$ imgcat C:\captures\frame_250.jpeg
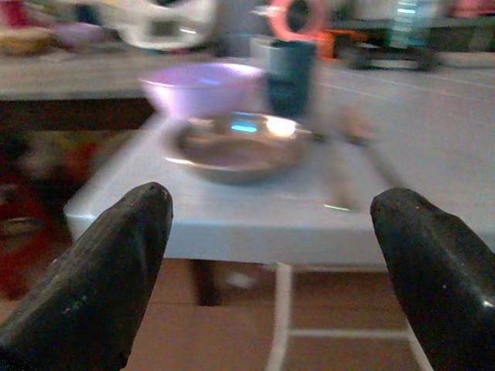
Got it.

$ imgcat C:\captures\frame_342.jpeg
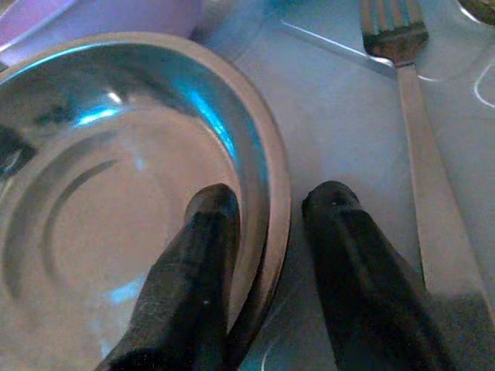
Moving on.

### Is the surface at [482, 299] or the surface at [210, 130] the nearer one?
The surface at [482, 299] is nearer the lens.

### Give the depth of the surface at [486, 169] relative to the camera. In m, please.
Estimated at 0.090 m.

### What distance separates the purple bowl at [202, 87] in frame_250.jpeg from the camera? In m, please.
Its depth is about 0.356 m.

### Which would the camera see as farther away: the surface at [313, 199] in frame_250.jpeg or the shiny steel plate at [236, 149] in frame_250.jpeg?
Probably the shiny steel plate at [236, 149] in frame_250.jpeg.

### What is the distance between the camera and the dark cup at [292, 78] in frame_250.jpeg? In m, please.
0.398 m or so.

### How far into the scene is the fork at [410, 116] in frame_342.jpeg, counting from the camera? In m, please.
Approximately 0.101 m.

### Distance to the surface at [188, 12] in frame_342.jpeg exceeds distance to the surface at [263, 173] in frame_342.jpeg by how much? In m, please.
It's 0.047 m deeper.

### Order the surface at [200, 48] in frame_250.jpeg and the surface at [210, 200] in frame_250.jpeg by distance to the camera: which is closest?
The surface at [210, 200] in frame_250.jpeg, by the look of it.

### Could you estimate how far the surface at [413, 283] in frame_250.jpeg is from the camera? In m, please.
Looks like 0.077 m.

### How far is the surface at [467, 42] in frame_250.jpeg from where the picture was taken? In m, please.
I'd say 0.886 m.

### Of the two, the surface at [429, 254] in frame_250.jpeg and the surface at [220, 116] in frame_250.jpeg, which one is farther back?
Looks like the surface at [220, 116] in frame_250.jpeg.

